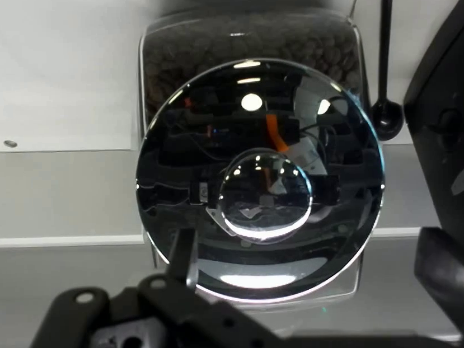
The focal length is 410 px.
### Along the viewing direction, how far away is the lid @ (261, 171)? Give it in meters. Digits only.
0.197

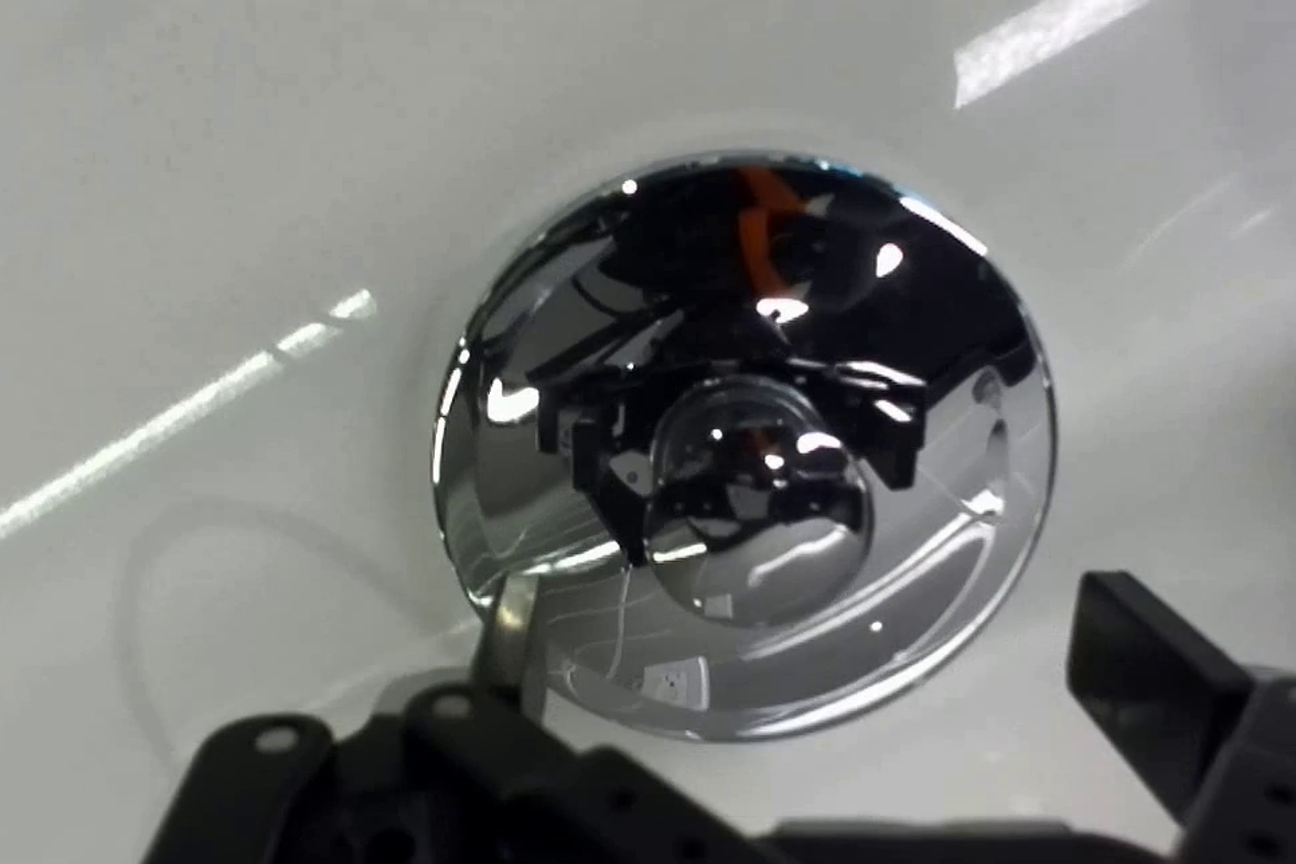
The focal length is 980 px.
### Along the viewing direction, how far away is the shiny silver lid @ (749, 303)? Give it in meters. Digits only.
0.187

